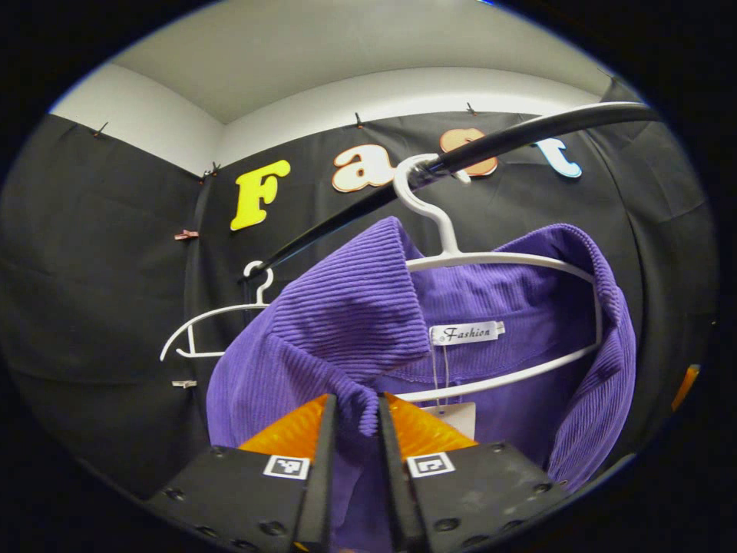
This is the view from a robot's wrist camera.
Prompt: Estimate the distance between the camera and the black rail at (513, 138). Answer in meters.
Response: The camera is 0.117 metres from the black rail at (513, 138).

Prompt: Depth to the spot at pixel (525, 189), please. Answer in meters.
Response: 0.644 metres.

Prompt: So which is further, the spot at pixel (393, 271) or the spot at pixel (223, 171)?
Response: Looks like the spot at pixel (223, 171).

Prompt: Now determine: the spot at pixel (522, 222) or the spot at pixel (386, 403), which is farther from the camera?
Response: The spot at pixel (522, 222) is more distant.

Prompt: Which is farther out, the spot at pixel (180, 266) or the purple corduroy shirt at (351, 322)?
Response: The spot at pixel (180, 266), it's more distant.

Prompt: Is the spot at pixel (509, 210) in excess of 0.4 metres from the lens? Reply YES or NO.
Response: YES

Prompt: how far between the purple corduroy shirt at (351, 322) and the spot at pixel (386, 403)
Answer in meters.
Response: Estimated: 0.053 metres.

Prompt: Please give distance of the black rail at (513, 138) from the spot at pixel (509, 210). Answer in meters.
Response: Looks like 0.642 metres.

